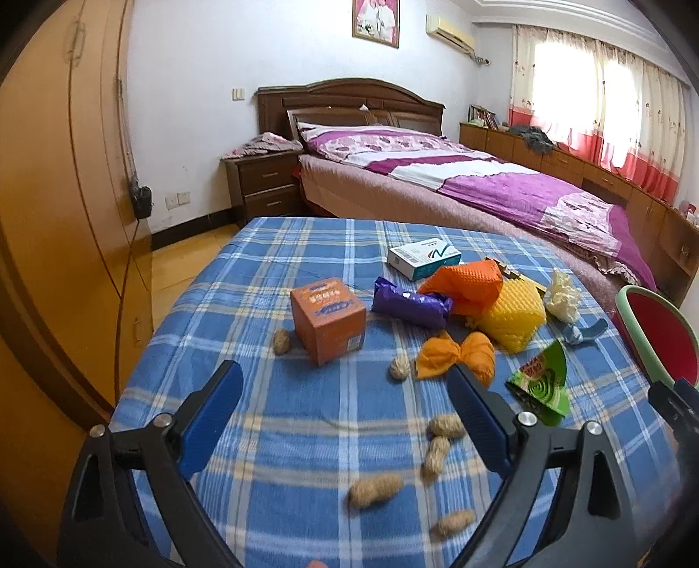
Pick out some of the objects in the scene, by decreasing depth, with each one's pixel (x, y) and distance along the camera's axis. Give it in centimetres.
1. brown wooden nightstand: [266, 185], 153.0 cm
2. crumpled white tissue: [562, 299], 22.6 cm
3. purple wrapped snack: [431, 310], 22.6 cm
4. peanut: [281, 339], 22.1 cm
5. orange cloth: [473, 287], 21.9 cm
6. yellow mesh sponge: [513, 320], 21.4 cm
7. orange cloth: [436, 357], 20.0 cm
8. peanut: [399, 368], 19.5 cm
9. orange cardboard box: [330, 320], 18.9 cm
10. green snack wrapper: [539, 383], 18.1 cm
11. peanut: [450, 426], 15.2 cm
12. peanut: [440, 446], 14.2 cm
13. peanut: [364, 492], 11.8 cm

